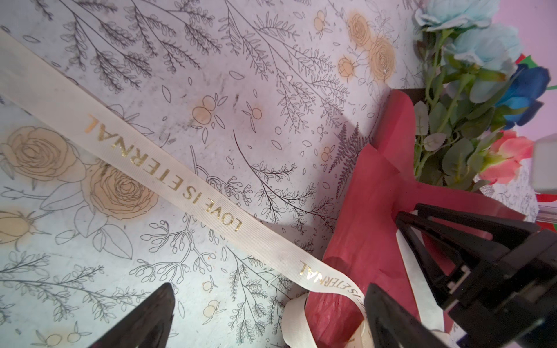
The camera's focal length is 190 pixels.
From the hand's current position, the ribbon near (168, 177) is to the left.
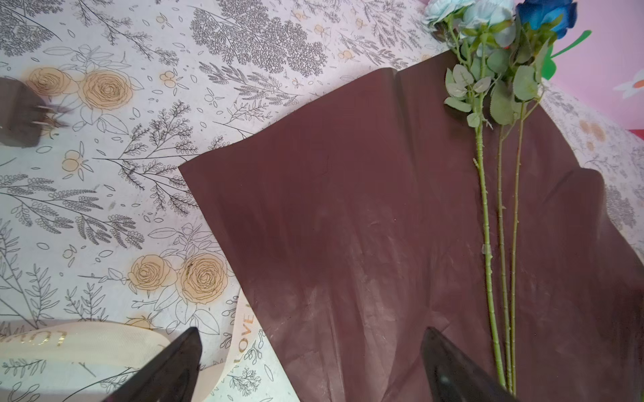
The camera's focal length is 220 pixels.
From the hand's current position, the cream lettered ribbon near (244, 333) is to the left.
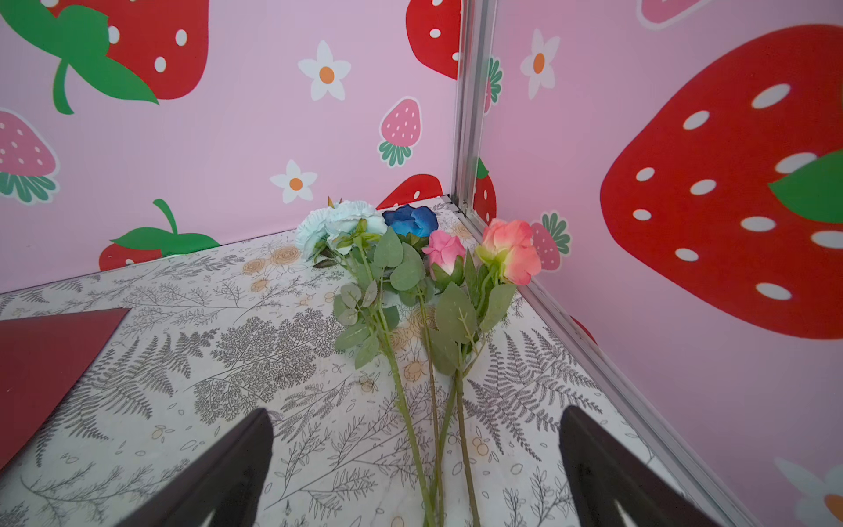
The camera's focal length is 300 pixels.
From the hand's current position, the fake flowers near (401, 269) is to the left.
